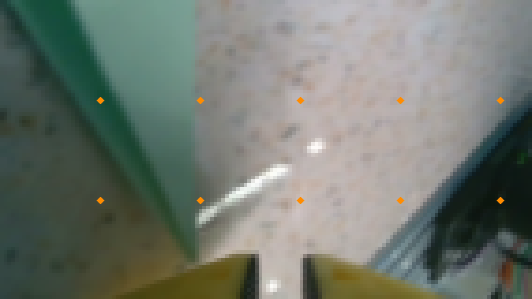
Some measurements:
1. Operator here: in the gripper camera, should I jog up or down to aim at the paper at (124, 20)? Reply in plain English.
To line up on the paper at (124, 20), the camera view shows the gripper should go up.
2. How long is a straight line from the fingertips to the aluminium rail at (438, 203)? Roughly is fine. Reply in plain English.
Measured at the fingertips, my distance to the aluminium rail at (438, 203) is 18 cm.
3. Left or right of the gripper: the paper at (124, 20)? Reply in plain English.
To center on the paper at (124, 20), the arm must translate left.
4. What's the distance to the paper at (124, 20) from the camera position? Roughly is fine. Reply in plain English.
Measured from the camera, the paper at (124, 20) is 6 cm away.
